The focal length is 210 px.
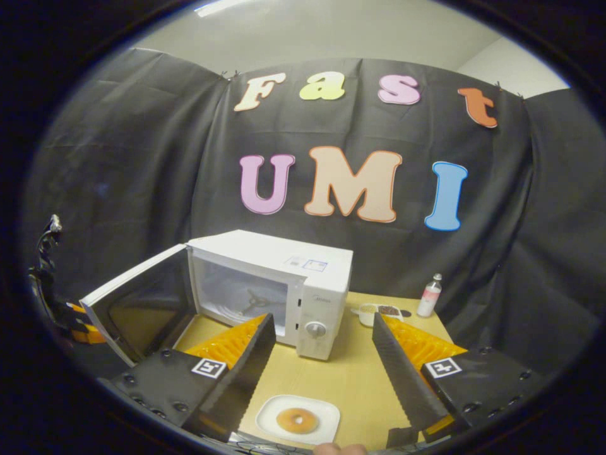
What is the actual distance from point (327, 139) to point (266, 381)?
36.99 inches

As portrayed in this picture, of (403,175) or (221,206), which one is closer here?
(403,175)

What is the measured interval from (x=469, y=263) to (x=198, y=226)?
1.389 metres

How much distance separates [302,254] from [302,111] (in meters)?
0.731

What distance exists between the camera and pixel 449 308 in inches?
26.36

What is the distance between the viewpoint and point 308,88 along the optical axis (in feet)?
2.505

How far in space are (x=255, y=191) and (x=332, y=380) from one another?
0.873 metres

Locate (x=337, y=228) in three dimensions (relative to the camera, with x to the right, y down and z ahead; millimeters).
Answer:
(139, 4, 810)

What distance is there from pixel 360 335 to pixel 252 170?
0.876m

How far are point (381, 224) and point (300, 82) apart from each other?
2.903 ft

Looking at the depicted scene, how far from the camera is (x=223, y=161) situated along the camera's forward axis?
37.74 inches

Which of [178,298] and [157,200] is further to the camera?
[157,200]

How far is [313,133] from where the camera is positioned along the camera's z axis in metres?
0.792

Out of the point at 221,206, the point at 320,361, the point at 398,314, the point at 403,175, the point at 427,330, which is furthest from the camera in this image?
the point at 221,206

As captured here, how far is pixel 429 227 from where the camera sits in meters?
0.673

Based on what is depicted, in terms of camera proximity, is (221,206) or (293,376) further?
(221,206)

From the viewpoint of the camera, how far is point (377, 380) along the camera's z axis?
31.8cm

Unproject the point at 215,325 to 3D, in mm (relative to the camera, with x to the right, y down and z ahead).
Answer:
(-270, 322, 497)

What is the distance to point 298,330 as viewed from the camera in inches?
15.40

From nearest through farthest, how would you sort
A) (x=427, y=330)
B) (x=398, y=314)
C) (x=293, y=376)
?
(x=293, y=376) → (x=427, y=330) → (x=398, y=314)

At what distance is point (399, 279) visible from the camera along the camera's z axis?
743 mm

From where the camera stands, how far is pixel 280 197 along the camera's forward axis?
879mm

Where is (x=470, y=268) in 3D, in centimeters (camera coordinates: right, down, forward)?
(69.7, 19.7, 61.8)
